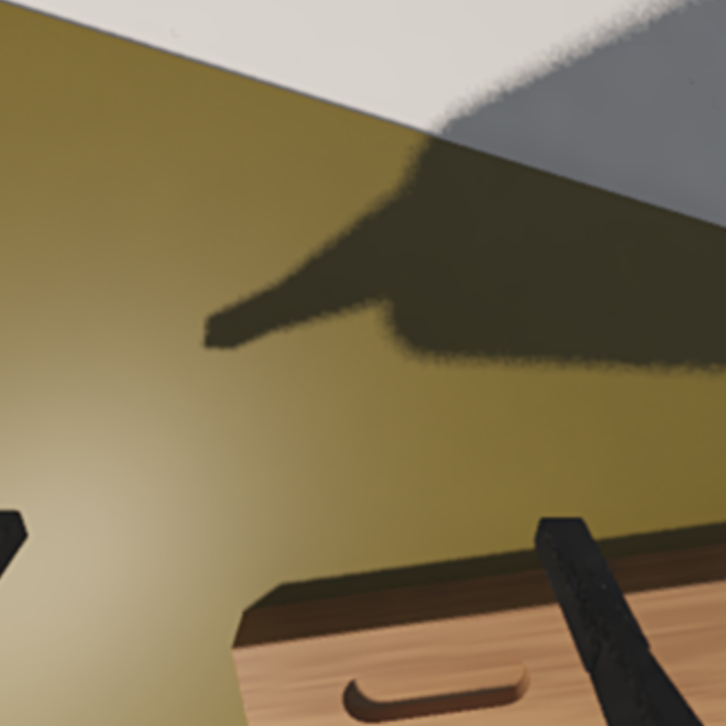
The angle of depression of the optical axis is 80°.
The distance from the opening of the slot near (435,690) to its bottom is 6 mm.
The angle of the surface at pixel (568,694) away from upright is 90°.
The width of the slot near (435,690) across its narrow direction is 17 mm.
